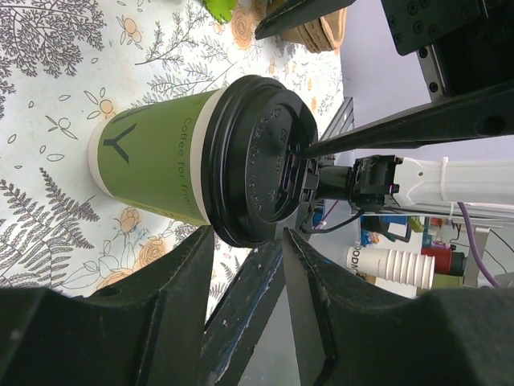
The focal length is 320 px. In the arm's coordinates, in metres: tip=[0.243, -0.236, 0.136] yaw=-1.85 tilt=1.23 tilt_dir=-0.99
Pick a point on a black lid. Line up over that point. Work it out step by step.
Black lid: pixel (258, 181)
Where the gripper would land: (245, 233)
Gap right in the image ≈ 0.002 m
Gap up in the image ≈ 0.025 m
Image right, in the arm's axes = (cos(yaw), sin(yaw)) = (cos(-1.85), sin(-1.85)) = (-0.276, -0.961)
Image up, in the arm's axes = (-sin(yaw), cos(yaw)) = (0.961, -0.276)
Move = gap right × image right + gap up × image up = 0.002 × (-0.276, -0.961) + 0.025 × (0.961, -0.276) = (0.023, -0.009) m
New position = tip + move = (0.243, -0.236) + (0.023, -0.009) = (0.266, -0.245) m
Length of the move = √(0.023² + (-0.009)²) = 0.025 m
Lined up to begin with (within 0.02 m)? 0.025 ≥ 0.02, so no
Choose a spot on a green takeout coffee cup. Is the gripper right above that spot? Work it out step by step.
Green takeout coffee cup: pixel (202, 158)
Where the gripper would land: (245, 233)
Gap right in the image ≈ -0.018 m
Gap up in the image ≈ 0.035 m
Image right, in the arm's axes = (cos(yaw), sin(yaw)) = (cos(-1.85), sin(-1.85)) = (-0.276, -0.961)
Image up, in the arm's axes = (-sin(yaw), cos(yaw)) = (0.961, -0.276)
Move = gap right × image right + gap up × image up = -0.018 × (-0.276, -0.961) + 0.035 × (0.961, -0.276) = (0.039, 0.008) m
New position = tip + move = (0.243, -0.236) + (0.039, 0.008) = (0.282, -0.228) m
Length of the move = √(0.039² + 0.008²) = 0.040 m
Lined up (within 0.02 m)? 0.040 ≥ 0.02, so no
